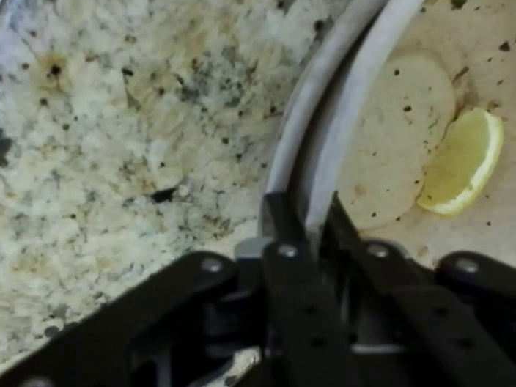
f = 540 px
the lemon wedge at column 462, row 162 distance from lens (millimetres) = 263
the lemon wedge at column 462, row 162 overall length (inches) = 2.1
